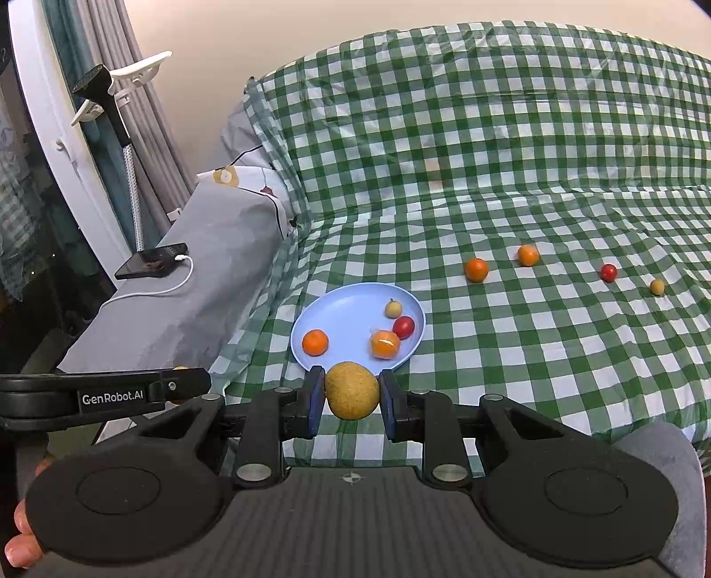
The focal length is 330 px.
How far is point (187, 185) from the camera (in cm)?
106.3
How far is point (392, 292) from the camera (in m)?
0.520
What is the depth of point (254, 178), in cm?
74.8
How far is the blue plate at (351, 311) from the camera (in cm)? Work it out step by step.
Physical size ≈ 19.3 cm
Opposite edges: (294, 323), (423, 332)
Size in pixels = sqrt((423 - 294)^2 + (332 - 323)^2) = 129 px
Distance = focal length * physical size / size in pixels = 330 * 19.3 / 129 = 49.4 cm
